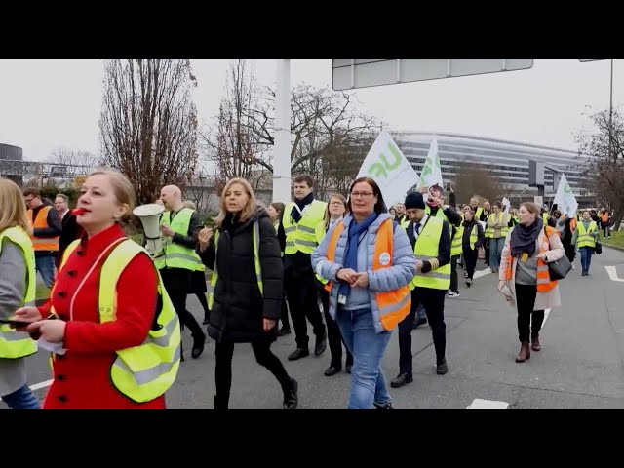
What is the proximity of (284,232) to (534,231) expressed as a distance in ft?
9.47

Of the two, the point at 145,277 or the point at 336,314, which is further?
the point at 336,314

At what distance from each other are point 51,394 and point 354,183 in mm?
2259

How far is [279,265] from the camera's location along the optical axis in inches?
151

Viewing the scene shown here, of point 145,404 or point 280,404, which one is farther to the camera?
point 280,404

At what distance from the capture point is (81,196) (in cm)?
222

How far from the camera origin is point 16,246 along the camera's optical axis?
2941 millimetres

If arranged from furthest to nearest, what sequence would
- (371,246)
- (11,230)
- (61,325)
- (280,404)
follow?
(280,404) > (371,246) > (11,230) > (61,325)

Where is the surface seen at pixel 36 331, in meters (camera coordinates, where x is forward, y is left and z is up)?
(2.02, 1.06, -0.38)

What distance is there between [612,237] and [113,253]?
4068cm

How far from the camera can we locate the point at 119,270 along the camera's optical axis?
209 cm

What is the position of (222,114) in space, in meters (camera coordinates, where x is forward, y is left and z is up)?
(17.08, 2.89, 3.87)

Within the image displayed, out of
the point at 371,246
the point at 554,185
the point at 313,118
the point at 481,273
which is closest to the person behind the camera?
the point at 371,246

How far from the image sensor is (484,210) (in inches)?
647

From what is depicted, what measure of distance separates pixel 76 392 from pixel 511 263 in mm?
4841

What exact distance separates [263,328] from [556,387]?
299 centimetres

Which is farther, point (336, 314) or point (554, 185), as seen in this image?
point (554, 185)

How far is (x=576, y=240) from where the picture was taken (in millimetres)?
16328

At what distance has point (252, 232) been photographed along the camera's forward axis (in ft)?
12.7

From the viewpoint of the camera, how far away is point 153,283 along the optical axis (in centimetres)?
219

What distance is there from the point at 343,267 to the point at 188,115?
13.4 metres

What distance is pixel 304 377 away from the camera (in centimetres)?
520

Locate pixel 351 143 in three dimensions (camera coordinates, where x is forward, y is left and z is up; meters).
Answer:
(26.62, -1.99, 4.56)
